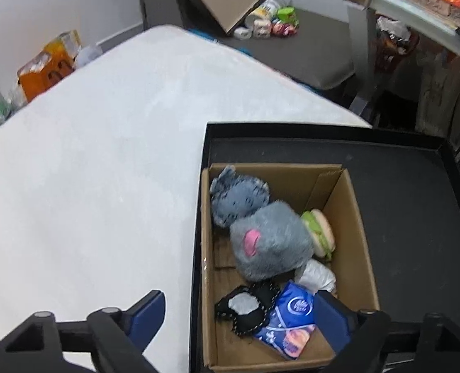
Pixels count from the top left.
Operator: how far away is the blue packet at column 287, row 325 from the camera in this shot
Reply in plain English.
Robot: 29.0 cm, roughly.
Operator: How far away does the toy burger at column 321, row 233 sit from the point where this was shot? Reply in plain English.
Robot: 32.5 cm, roughly.
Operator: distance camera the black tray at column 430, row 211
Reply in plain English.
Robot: Close to 40.4 cm.
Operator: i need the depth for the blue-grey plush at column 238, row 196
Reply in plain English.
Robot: I'd say 33.1 cm.
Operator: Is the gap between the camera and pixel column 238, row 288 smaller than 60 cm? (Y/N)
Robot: Y
